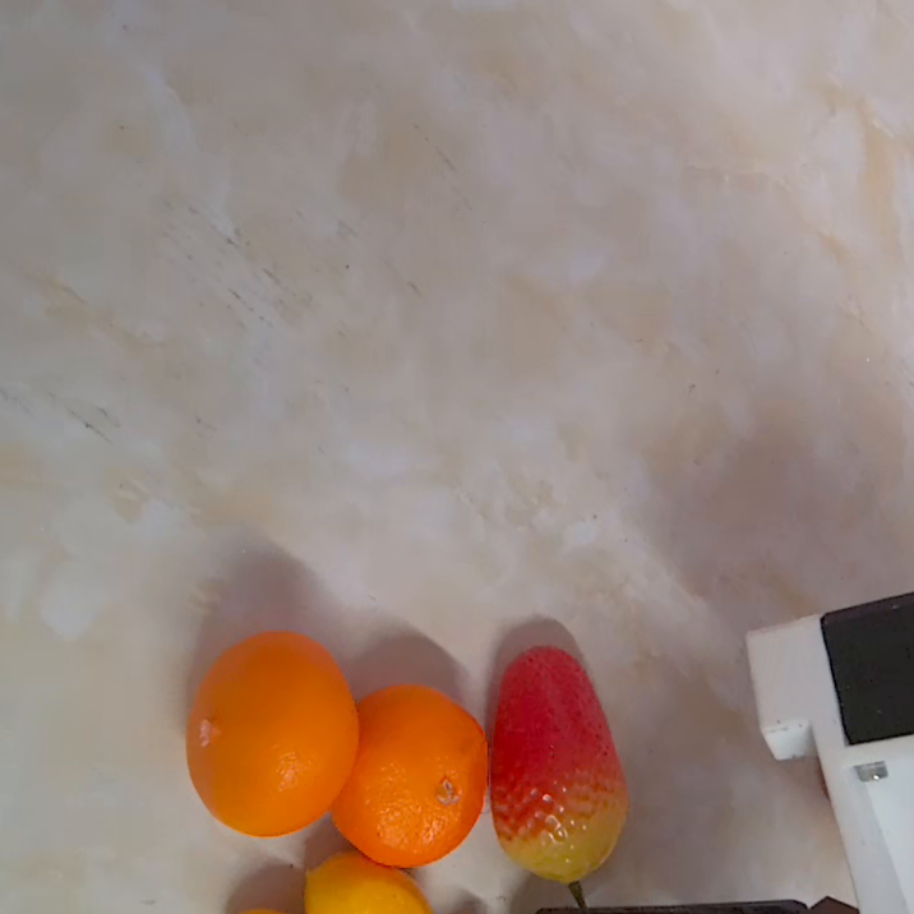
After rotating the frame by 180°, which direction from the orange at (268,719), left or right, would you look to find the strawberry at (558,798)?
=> left
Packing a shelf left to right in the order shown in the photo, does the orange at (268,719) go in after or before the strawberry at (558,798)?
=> before
